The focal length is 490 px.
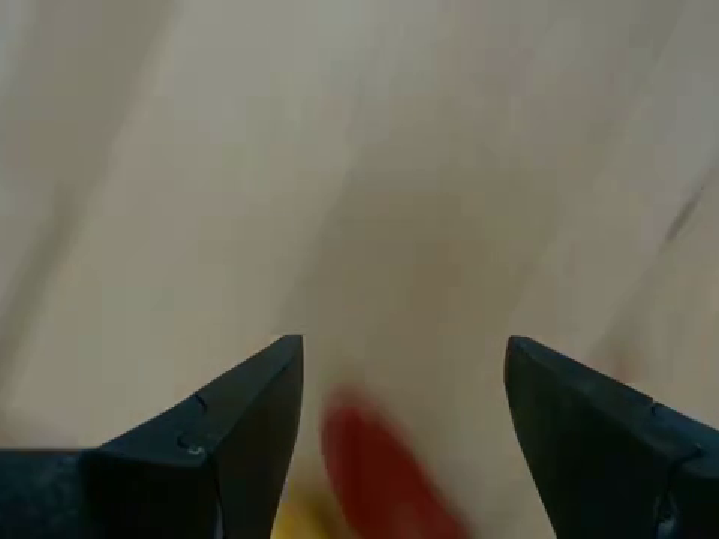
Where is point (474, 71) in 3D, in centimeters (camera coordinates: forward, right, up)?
(20.6, 4.8, 8.4)

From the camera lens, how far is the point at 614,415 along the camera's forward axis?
0.236 ft

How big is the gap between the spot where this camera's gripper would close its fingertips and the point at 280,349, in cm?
2.5

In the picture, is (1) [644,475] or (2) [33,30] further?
(2) [33,30]

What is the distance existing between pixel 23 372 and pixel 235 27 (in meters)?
0.172

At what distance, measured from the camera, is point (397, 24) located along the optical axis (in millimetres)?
200

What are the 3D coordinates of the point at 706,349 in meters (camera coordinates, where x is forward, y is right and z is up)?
(0.238, 0.168, -0.039)

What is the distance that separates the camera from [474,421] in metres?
0.230

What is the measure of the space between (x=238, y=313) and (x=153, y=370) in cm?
4.6

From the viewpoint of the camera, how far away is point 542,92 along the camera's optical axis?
210mm

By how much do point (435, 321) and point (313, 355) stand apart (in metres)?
0.057

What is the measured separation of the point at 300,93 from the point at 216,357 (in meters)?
0.119

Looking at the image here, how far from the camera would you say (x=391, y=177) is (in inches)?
8.23

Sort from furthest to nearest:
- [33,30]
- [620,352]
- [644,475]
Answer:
[620,352] → [33,30] → [644,475]

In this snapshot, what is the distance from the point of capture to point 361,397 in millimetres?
223

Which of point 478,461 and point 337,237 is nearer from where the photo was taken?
point 337,237

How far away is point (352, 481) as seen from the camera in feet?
0.749

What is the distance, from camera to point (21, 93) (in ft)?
0.618

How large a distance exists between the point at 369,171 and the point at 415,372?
0.093 m

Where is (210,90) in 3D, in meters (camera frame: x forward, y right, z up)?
(0.196, -0.061, 0.073)

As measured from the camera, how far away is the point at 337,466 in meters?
0.226

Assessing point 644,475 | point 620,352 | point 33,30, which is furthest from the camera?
point 620,352

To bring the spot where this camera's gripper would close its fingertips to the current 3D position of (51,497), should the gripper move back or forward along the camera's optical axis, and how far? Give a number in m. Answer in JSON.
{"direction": "back", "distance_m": 0.075}

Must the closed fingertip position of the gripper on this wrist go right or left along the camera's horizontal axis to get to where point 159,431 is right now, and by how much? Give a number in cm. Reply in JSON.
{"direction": "left", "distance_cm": 3.4}

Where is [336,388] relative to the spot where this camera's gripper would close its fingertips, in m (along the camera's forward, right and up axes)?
(0.111, -0.018, -0.034)

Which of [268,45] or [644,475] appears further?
[268,45]
